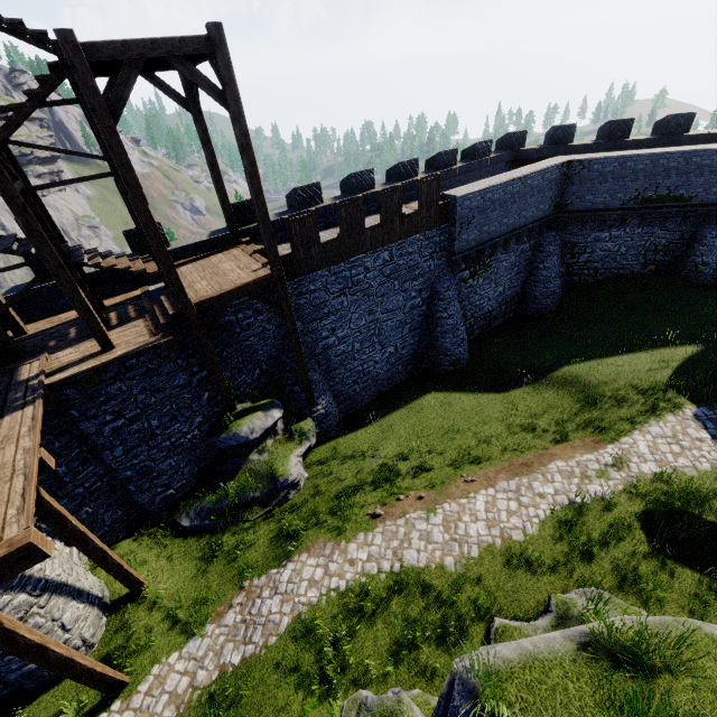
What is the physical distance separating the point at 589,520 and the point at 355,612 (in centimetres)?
719

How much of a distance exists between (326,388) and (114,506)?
8500mm

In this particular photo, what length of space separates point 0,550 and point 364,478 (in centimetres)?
990

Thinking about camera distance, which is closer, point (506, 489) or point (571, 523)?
point (571, 523)

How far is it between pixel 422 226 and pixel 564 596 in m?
13.7

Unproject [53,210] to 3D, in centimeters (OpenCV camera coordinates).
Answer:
(-6184, -3007, 7262)

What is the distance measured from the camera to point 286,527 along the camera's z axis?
1223 centimetres

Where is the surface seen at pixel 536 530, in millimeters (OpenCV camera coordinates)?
(5166, 5003, 10430)

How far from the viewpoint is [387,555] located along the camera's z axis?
10.3 m

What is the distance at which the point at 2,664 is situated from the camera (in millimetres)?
8094

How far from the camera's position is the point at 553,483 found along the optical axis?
11.6 m

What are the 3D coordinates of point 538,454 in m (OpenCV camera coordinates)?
(6.68, 3.56, 13.33)

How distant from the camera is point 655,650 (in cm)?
469

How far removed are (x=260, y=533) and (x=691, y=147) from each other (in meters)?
26.5

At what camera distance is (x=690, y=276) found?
67.1ft

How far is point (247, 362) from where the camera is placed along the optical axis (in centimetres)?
1366

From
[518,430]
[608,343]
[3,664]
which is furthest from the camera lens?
[608,343]

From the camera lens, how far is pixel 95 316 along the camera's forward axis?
31.8 ft

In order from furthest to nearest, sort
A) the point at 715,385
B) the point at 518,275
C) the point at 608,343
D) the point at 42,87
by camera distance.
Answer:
1. the point at 715,385
2. the point at 518,275
3. the point at 608,343
4. the point at 42,87

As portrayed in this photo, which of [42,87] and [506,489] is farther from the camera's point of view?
[506,489]

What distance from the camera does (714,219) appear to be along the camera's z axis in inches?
768

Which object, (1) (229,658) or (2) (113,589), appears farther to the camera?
(2) (113,589)

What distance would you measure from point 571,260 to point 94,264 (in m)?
24.2
